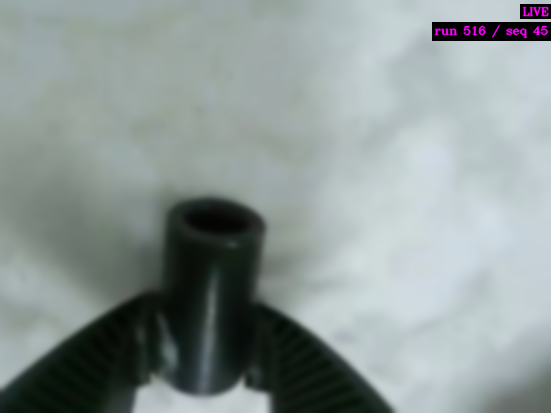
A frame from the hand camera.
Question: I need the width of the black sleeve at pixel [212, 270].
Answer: 1.7 cm

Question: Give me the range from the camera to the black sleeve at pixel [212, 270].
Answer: 9.7 cm

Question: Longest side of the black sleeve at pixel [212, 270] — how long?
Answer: 3.8 cm

